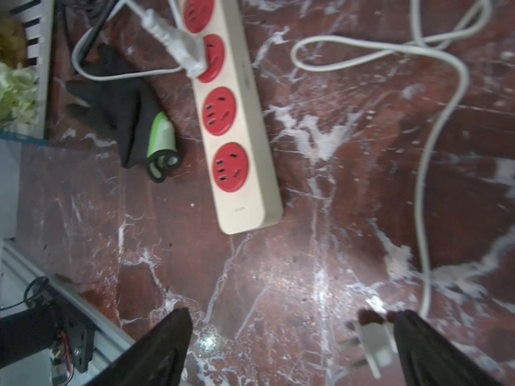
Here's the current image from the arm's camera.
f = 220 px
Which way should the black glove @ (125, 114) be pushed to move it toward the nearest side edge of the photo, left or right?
left
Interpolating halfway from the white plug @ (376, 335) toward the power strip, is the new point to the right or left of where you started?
left
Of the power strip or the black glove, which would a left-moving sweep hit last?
the black glove
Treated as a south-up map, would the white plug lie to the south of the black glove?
no
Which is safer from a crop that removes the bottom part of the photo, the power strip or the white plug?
the power strip
